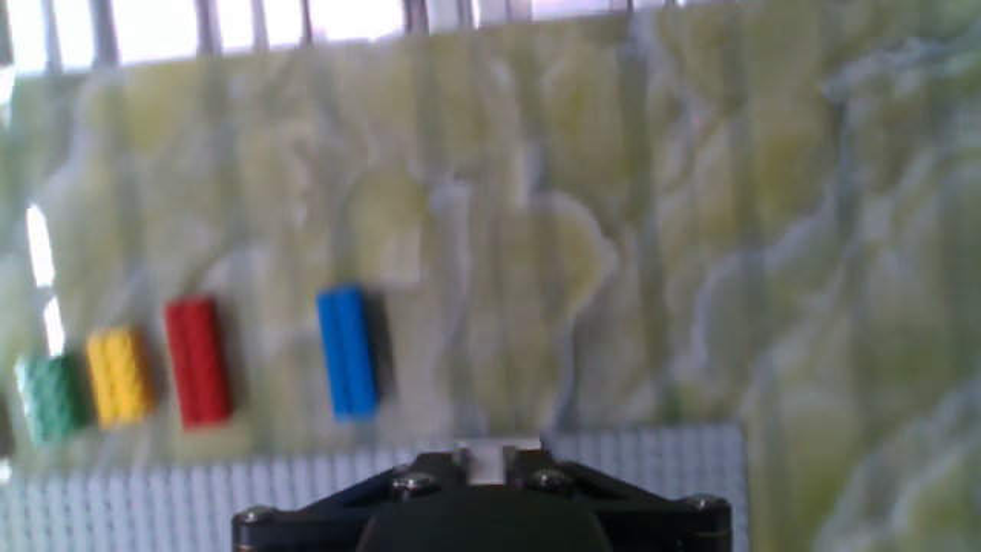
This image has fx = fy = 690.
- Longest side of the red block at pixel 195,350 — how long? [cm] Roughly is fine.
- I'd guess 5 centimetres.
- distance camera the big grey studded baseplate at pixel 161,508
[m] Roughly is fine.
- Maybe 0.27 metres.
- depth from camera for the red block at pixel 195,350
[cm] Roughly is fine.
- Looks like 26 centimetres.
